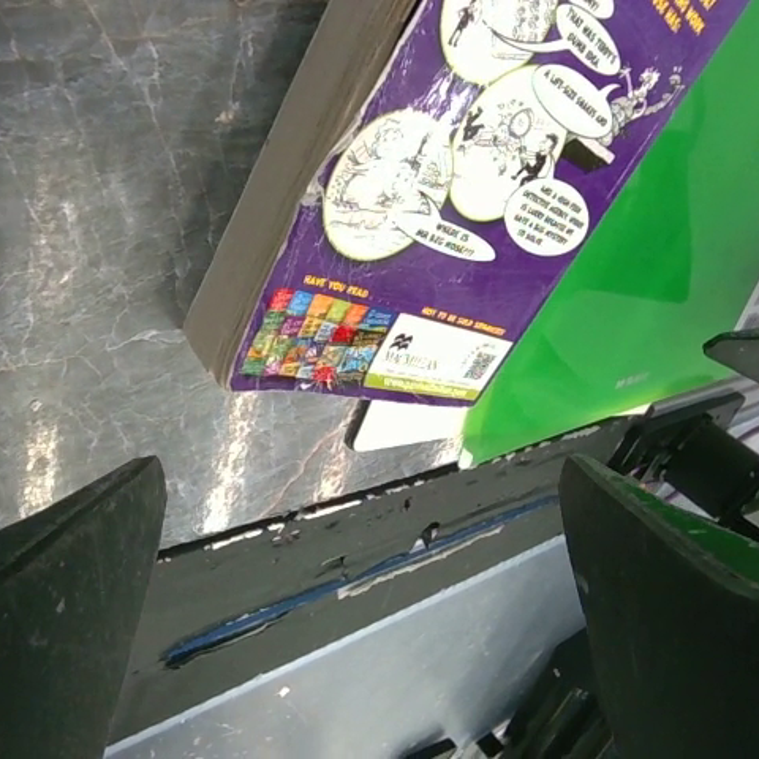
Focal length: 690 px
From the book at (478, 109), is the gripper toward the right or left edge of the image? -> left
If the green folder were picked up and set down at the book, which way would it have moved across the image: left or right? -> left
Along the camera's depth axis, is the book closer or farther than the green folder? -> closer
